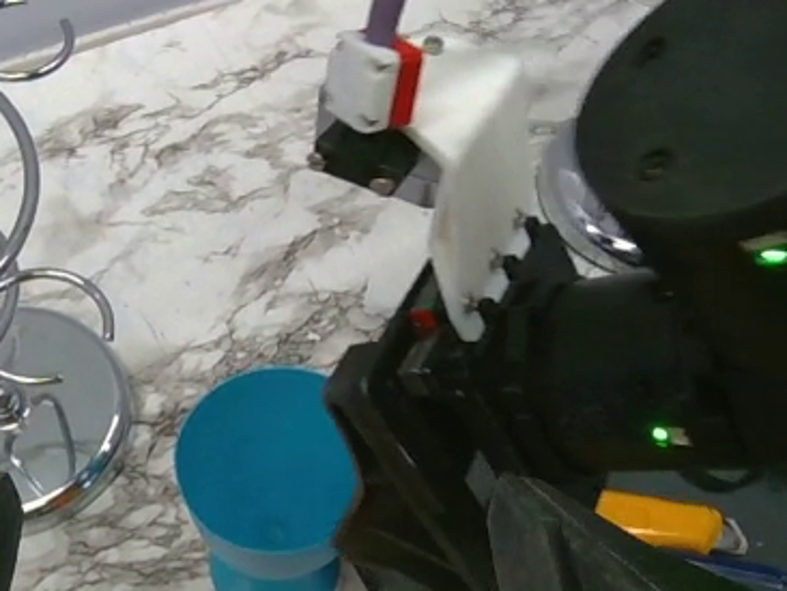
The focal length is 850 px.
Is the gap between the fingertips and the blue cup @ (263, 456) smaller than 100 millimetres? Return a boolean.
false
